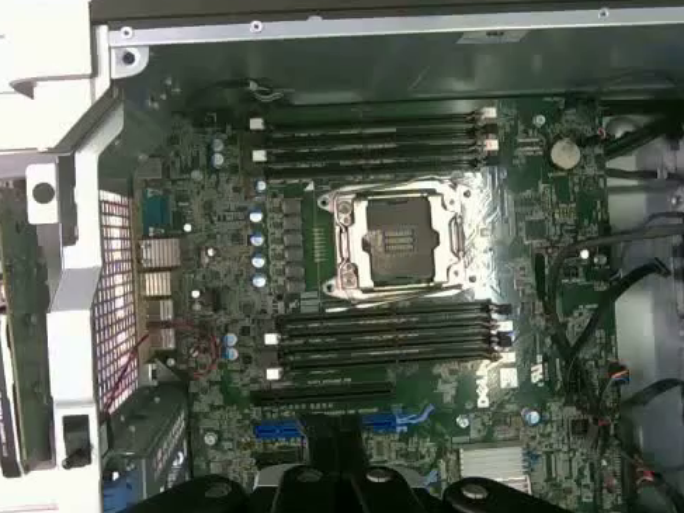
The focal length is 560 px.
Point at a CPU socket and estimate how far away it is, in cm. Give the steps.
Location: (398, 231)
Edge pixels: (337, 245), (462, 234)
Apparent size = sqrt((462 - 337)^2 + (245 - 234)^2) = 125 px
Physical size: about 8.3 cm
Distance = focal length * physical size / apparent size = 560 * 8.3 / 125 = 37.2 cm
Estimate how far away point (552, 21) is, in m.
0.217
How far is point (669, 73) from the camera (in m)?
0.316
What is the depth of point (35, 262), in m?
0.332
